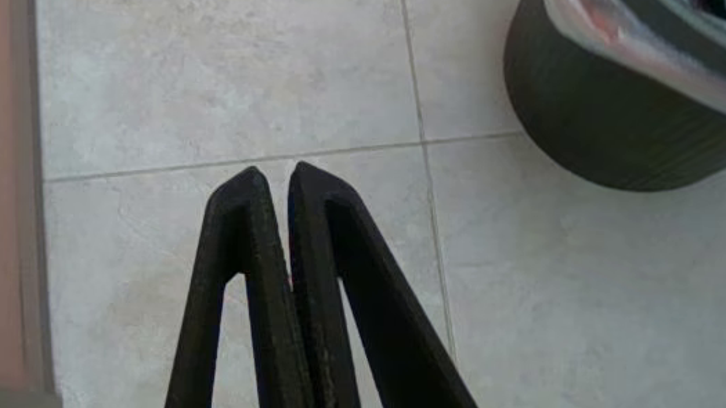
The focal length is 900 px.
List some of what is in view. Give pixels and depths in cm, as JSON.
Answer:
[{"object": "bin", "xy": [621, 127], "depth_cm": 61.7}]

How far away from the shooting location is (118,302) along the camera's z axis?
678mm

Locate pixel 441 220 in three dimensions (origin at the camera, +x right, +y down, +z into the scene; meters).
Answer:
(0.056, 0.013, 0.713)

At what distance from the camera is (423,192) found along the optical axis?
0.717 meters

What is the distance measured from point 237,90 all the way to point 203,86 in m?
0.027

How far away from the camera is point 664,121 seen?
0.580m

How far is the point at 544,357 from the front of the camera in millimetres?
691

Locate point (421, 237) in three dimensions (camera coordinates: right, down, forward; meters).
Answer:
(0.040, 0.026, 0.708)

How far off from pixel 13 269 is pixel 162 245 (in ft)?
0.396

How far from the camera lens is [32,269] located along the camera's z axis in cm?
63.7

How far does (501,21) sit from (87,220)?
1.203 feet

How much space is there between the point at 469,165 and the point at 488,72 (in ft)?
0.257

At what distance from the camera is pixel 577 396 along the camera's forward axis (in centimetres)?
68.6

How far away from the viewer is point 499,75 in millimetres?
745

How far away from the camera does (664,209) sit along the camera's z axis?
72.5 centimetres
